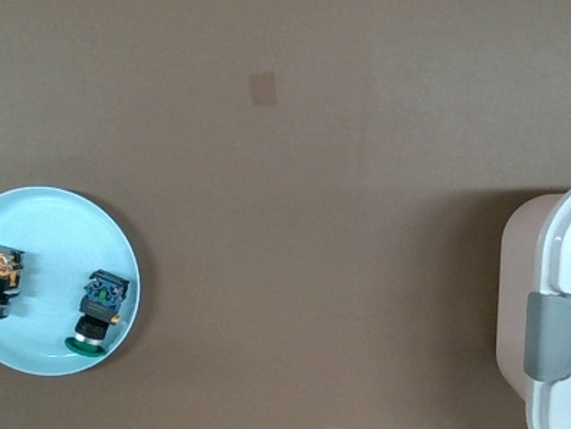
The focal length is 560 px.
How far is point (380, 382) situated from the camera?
21.70 inches

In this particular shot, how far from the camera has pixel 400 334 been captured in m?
0.549

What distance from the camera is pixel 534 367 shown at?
0.403 m

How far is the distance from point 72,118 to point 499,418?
1.688ft

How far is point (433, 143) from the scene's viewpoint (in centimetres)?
53.8

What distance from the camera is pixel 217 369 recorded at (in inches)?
21.45

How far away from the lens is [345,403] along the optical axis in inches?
21.72

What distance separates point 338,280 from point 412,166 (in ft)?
0.420

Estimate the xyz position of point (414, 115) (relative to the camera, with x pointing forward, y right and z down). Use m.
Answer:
(0.535, 0.120, -0.090)

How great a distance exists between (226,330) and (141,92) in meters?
0.240

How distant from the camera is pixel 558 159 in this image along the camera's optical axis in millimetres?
543

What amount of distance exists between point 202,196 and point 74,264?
0.142m

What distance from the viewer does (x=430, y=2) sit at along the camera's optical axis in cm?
53.0

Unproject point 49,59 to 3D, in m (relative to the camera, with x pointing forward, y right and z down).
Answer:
(0.521, -0.218, -0.142)

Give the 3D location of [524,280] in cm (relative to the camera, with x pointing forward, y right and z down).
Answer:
(44.1, 18.7, 5.2)

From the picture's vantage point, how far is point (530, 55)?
21.08 inches

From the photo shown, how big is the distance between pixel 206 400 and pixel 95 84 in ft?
1.064

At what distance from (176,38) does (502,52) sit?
0.300 m
